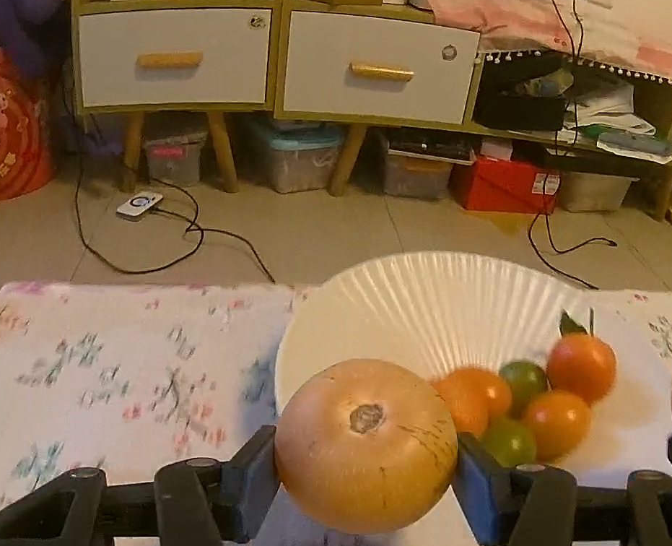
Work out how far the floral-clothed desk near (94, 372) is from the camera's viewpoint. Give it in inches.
Its depth is about 10.5 inches.

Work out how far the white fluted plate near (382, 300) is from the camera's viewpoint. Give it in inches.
About 11.6 inches from the camera.

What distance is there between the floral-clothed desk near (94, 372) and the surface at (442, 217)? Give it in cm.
That's roughly 96.2 centimeters.

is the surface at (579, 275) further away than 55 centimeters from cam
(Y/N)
Y

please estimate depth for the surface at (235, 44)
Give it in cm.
Depth: 92.0 centimeters.

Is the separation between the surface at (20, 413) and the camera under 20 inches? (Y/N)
Y

